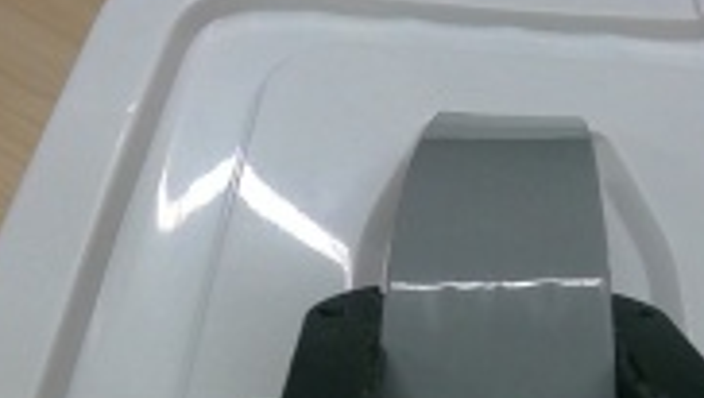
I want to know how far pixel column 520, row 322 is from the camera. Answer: 9 cm
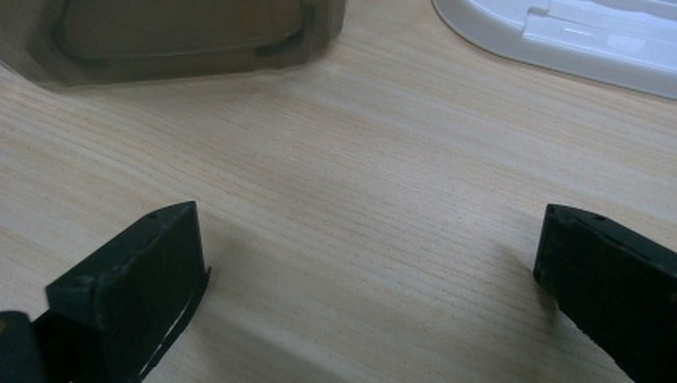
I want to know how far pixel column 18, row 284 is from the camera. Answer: 10 cm
